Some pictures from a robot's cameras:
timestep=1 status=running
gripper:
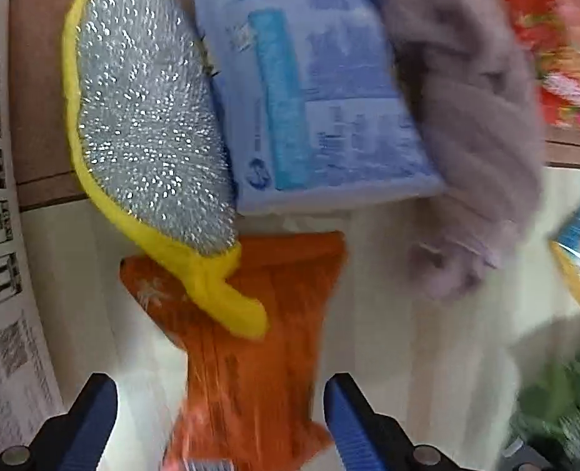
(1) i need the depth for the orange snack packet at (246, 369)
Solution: ~10.9cm.
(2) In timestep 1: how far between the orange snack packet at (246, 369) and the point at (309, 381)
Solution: ~2.1cm.
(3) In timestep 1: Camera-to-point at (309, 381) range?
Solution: ~11.5cm.
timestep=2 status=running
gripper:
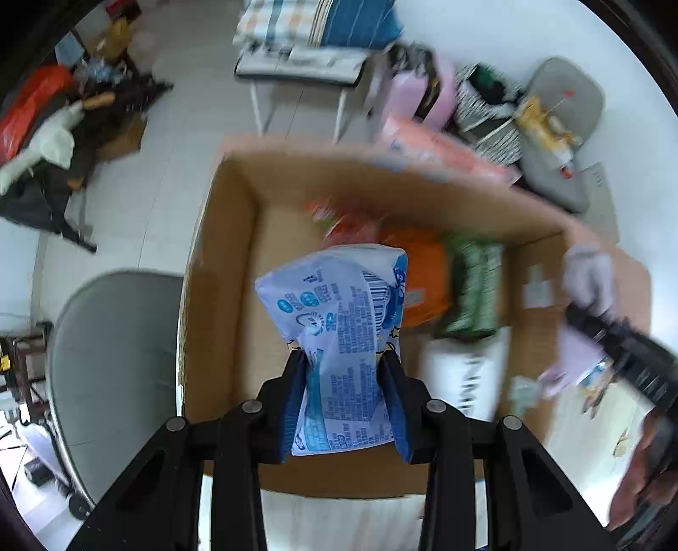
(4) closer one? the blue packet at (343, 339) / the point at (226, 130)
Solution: The blue packet at (343, 339).
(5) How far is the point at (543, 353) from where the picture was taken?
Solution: ~21.7cm.
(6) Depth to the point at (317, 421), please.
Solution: ~10.2cm.
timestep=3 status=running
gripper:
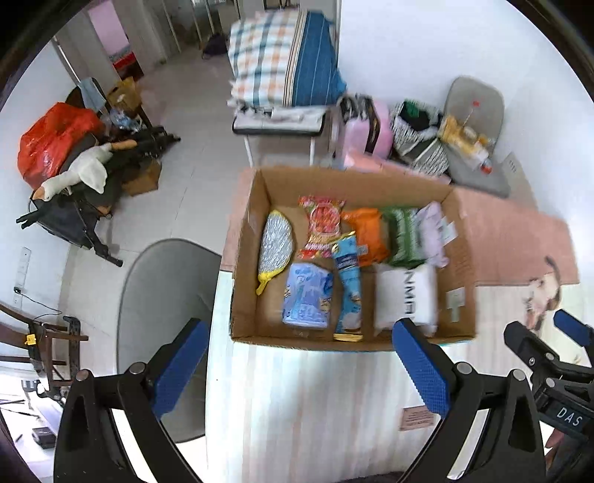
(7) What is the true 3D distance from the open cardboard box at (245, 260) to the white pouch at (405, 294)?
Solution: ~23.2cm.
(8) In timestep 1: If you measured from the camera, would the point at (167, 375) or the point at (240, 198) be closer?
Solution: The point at (240, 198).
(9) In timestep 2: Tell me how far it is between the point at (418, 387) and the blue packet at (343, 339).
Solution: ~3.4cm.
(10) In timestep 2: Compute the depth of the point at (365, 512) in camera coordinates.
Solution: ~27.4cm.
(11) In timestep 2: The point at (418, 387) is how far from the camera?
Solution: ~8.6cm.
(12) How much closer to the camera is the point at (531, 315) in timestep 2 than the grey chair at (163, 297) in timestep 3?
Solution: 6.9cm.
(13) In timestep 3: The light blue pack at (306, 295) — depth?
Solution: ~32.4cm.
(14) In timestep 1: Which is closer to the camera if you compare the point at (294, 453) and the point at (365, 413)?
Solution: The point at (365, 413).
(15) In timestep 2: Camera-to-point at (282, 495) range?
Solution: ~26.8cm.
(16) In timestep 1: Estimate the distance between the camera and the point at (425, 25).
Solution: ~10.7cm.
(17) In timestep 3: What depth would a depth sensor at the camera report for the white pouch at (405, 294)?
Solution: ~30.0cm.
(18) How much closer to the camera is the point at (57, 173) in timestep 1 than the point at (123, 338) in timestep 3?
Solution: 11.0cm.
